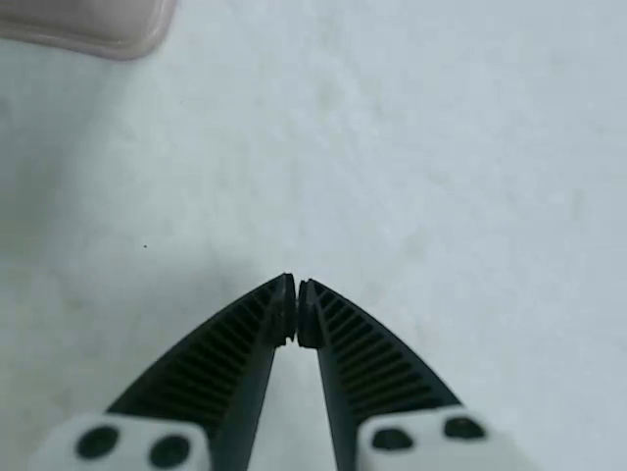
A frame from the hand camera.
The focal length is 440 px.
Operator: Report the depth value at the basket at (88,25).
A) 0.162 metres
B) 0.093 metres
Robot: A
Operator: Camera-to-spot at pixel (316,124) range?
A) 0.022 metres
B) 0.043 metres
C) 0.172 metres
D) 0.086 metres
Robot: C
Operator: What depth would a depth sensor at the camera report for the spot at pixel (22,41)?
A) 0.182 metres
B) 0.645 metres
C) 0.342 metres
Robot: A
Operator: Not the pixel distance, the real one: how far is the basket at (88,25) from the spot at pixel (546,256)?
A) 0.065 metres
B) 0.187 metres
C) 0.110 metres
Robot: B
Operator: From this vantage point, how far off is the spot at pixel (391,314)?
A) 0.164 metres
B) 0.239 metres
Robot: A
Operator: Need depth of the spot at pixel (263,451) from the camera.
A) 0.163 metres
B) 0.256 metres
Robot: A
Operator: Find the depth of the spot at pixel (208,145).
A) 0.618 metres
B) 0.327 metres
C) 0.173 metres
Robot: C
Operator: What is the distance between the spot at pixel (263,451) and the spot at pixel (296,58), measured point to point?
A) 0.149 metres
B) 0.570 metres
C) 0.233 metres
D) 0.364 metres
Robot: A
